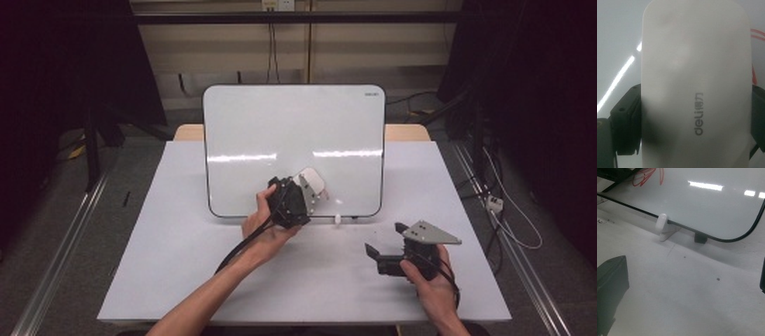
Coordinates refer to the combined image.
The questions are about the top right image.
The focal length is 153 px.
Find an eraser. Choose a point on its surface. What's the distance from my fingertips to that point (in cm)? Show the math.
Where the fingertips would meet: at (692, 94), depth ≈ 11.4 cm
Eraser: at (696, 87), depth ≈ 8.0 cm
Ahead = object depth - fingertip depth = 8.0 - 11.4 = -3.4 cm
Right of the fingertips ≈ -0.1 cm
Down from the fingertips ≈ -0.6 cm
Total distance = sqrt(ahead^2 + right^2 + down^2) = sqrt((-3.4)^2 + (-0.1)^2 + (-0.6)^2) = 3.5 cm
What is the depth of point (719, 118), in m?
0.08
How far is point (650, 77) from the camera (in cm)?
8.1
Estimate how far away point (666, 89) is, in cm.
8.0
